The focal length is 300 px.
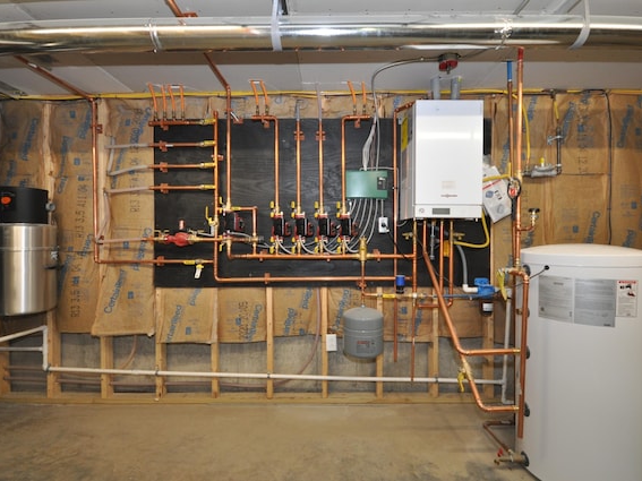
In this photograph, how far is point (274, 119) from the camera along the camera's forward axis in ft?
7.88

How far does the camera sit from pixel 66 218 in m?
2.51

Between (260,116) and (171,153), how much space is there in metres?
0.79

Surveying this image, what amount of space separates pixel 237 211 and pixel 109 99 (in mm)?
1410

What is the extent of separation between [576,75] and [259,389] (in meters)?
3.39

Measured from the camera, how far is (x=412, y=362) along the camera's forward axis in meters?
2.33

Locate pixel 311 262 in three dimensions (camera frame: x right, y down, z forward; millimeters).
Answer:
(-73, 172, 2440)

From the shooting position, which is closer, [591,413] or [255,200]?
[591,413]

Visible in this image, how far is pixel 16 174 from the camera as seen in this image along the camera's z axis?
2.55m

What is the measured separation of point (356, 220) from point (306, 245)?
0.44 meters

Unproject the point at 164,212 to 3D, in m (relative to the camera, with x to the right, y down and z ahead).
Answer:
(-1.26, -0.23, 2.46)

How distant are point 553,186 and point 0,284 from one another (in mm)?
4152

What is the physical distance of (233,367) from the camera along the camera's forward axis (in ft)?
8.30

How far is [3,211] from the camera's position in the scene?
2162mm

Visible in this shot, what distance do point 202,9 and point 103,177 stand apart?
5.14 ft

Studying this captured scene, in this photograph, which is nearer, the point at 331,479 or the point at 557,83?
the point at 331,479

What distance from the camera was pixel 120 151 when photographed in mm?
2489

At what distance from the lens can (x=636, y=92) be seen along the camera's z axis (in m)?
2.40

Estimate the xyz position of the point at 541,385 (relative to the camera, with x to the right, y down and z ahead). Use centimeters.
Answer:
(119, 78, 164)

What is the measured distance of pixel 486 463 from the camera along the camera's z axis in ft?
6.00
